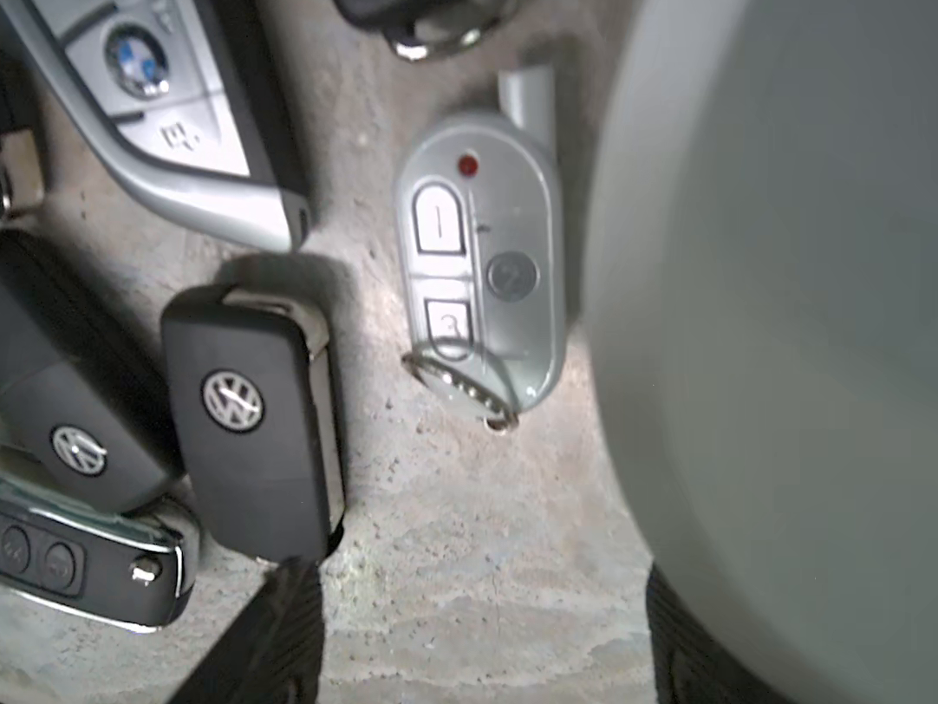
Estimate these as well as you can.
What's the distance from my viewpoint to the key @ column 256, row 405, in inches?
4.8 in
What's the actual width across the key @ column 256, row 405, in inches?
1.4 in
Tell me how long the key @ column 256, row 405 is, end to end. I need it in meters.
0.060 m
